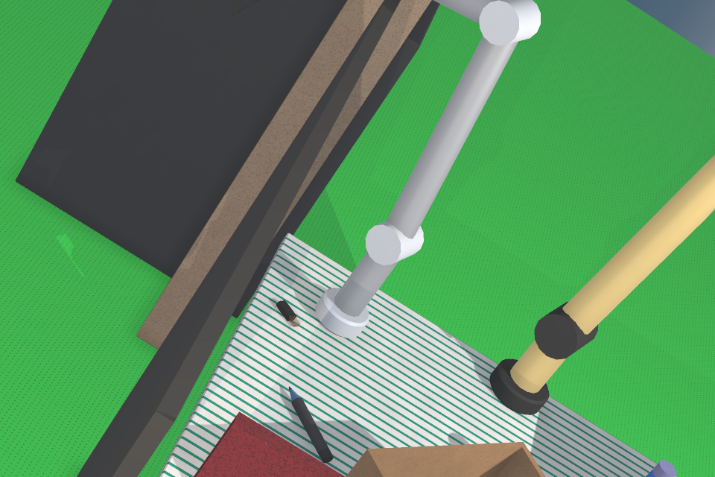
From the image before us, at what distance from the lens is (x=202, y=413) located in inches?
91.66

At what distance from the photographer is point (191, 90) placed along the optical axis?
3469 millimetres

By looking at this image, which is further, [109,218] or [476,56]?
[109,218]

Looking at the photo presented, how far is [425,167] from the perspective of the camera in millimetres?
2484

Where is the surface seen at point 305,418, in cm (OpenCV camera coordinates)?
(-7.6, 26.3, 241.5)

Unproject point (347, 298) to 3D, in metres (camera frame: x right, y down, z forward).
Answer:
(-0.016, 0.095, 2.615)

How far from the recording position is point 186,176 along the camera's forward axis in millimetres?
3572

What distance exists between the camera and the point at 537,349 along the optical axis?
8.862 ft

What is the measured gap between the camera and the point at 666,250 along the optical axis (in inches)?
100.47

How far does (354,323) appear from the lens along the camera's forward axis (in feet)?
8.61

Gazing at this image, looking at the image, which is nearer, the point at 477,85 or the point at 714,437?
the point at 477,85

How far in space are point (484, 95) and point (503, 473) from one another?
1.807 feet

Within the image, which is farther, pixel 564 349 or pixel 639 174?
pixel 639 174

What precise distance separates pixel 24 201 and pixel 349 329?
1.27m

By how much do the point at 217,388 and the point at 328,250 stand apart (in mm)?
1758

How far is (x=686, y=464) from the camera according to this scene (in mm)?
4257

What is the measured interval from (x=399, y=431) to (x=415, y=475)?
0.26 m

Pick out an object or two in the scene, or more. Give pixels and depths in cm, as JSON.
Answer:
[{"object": "marker", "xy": [310, 427], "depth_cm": 240.5}]
